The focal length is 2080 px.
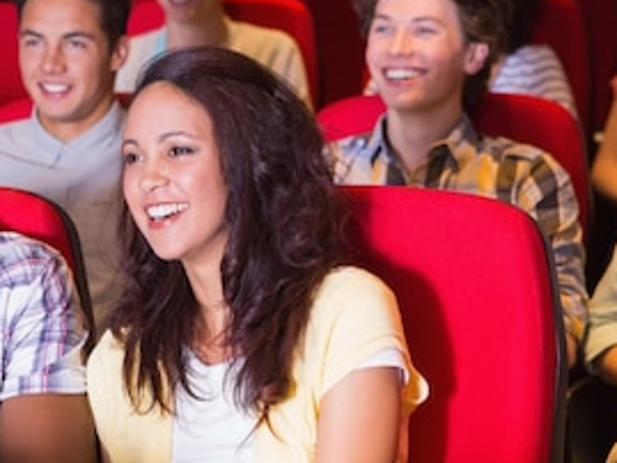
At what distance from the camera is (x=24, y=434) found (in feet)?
7.82

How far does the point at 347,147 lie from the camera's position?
11.3ft

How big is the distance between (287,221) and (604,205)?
6.53ft

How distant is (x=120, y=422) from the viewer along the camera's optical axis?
238 centimetres

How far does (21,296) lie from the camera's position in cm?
243

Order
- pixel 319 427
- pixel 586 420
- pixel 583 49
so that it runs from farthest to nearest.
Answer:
pixel 583 49, pixel 586 420, pixel 319 427

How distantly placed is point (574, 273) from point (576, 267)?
0.02 metres

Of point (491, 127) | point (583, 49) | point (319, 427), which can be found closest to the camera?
point (319, 427)

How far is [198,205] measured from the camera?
7.67ft

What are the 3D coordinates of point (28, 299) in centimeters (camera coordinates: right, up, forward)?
(-33, -8, 242)

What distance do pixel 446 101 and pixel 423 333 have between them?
973 mm

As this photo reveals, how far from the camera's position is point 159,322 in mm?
2390

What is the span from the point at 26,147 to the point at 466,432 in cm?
134

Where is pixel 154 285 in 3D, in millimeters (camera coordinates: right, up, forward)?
(-181, -63, 2447)

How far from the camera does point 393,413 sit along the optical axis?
2219 millimetres

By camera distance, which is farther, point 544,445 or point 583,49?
point 583,49

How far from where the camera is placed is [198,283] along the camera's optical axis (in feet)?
7.88

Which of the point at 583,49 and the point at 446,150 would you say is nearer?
the point at 446,150

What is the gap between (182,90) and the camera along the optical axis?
93.1 inches

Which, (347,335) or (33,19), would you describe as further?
(33,19)

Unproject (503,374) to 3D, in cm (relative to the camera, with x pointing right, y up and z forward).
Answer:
(23, -17, 243)

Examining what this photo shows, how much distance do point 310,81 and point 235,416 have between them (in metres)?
2.59

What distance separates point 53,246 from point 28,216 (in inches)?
2.2
